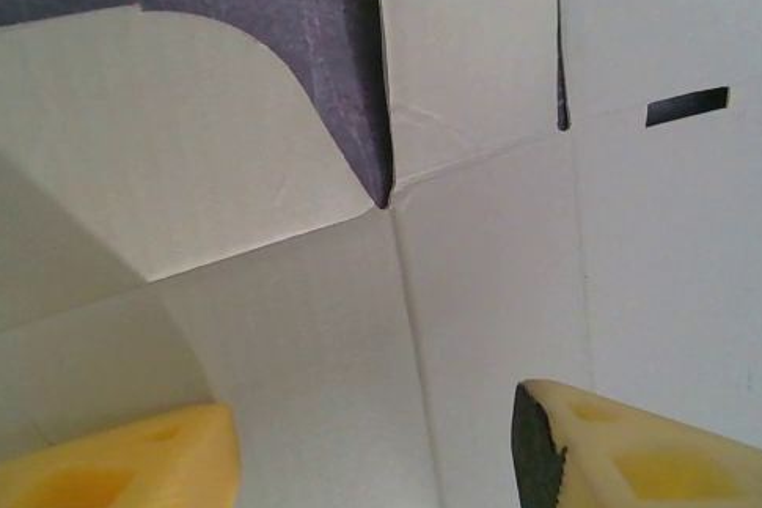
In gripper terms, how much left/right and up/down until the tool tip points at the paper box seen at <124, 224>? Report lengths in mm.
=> Just 34 mm to the left and 30 mm up.
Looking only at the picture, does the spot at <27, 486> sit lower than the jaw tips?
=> Yes.
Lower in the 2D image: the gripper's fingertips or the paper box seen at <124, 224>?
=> The gripper's fingertips are lower in the 2D image.
